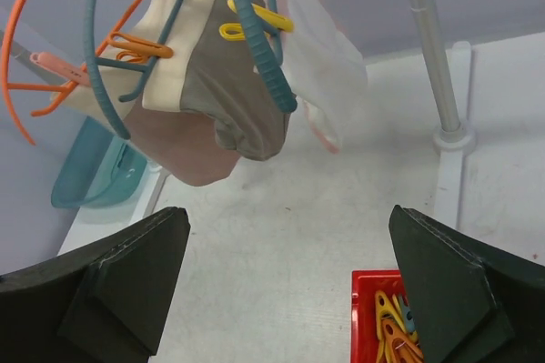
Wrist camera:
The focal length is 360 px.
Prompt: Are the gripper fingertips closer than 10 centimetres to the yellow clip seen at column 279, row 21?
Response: No.

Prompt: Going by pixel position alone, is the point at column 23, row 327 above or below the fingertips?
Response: Below.

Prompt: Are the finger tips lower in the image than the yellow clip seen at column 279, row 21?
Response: Yes.

